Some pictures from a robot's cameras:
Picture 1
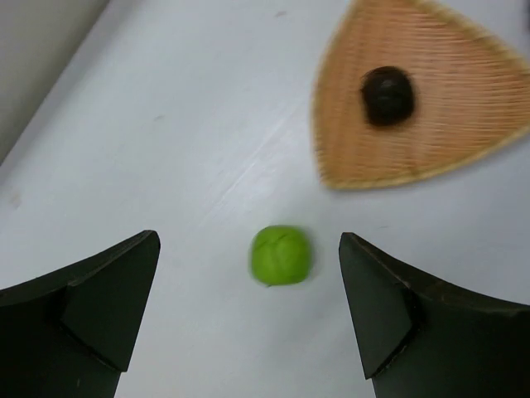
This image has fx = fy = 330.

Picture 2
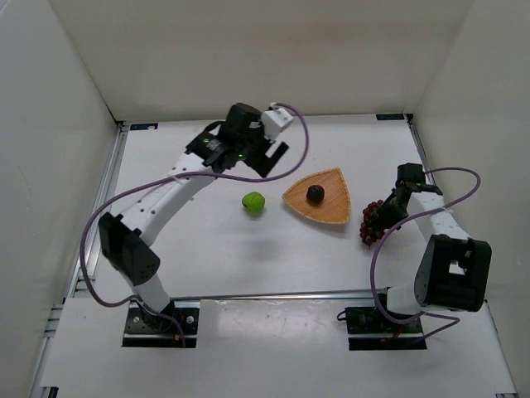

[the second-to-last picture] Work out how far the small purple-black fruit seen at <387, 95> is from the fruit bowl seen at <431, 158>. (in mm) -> 85 mm.
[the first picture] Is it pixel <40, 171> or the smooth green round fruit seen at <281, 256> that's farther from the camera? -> Pixel <40, 171>.
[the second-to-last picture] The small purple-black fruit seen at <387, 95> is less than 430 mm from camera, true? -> Yes.
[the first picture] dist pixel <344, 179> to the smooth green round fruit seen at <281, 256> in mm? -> 106 mm.
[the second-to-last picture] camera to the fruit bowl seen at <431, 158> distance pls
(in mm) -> 342 mm.
